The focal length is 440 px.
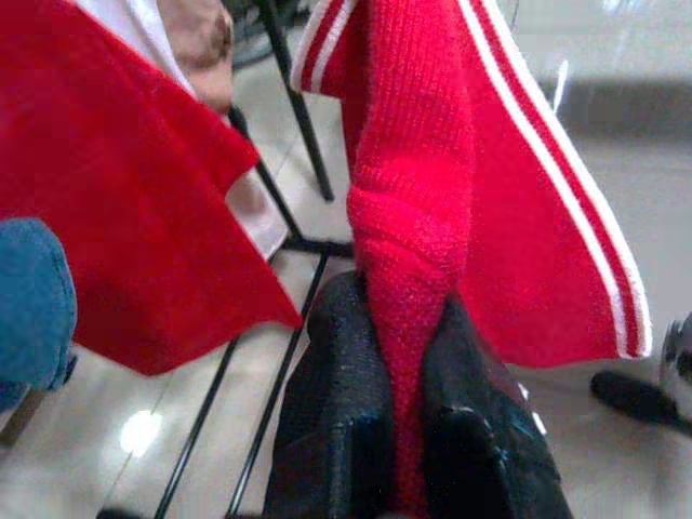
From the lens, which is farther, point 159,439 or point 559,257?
point 159,439

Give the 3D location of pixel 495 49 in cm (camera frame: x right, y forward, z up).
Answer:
(2.9, 8.7, 4.3)

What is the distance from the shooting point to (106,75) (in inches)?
16.71

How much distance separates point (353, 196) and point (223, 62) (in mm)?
534

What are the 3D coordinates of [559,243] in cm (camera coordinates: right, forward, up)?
(5.0, 10.5, 0.5)

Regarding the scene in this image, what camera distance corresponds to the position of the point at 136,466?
0.934 m

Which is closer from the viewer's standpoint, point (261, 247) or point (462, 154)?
point (462, 154)

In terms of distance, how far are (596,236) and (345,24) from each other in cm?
7.2

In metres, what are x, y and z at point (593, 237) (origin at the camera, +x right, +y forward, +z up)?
(0.056, 0.101, 0.006)

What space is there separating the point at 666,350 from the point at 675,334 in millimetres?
29

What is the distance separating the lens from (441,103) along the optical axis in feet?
0.263

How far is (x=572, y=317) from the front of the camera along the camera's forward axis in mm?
111

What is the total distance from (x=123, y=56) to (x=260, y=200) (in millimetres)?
339

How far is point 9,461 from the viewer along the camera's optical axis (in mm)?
1008

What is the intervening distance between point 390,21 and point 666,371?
0.628 meters

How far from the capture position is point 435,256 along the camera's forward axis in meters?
0.070

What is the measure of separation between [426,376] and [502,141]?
0.198 ft

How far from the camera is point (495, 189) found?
0.340ft

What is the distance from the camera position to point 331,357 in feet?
0.207

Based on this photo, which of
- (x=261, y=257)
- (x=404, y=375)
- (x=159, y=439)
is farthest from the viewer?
(x=159, y=439)

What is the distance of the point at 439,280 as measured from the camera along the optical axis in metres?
0.070

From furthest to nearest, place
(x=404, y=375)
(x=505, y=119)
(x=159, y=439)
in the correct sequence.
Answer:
(x=159, y=439) > (x=505, y=119) > (x=404, y=375)

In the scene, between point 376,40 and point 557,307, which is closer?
point 376,40
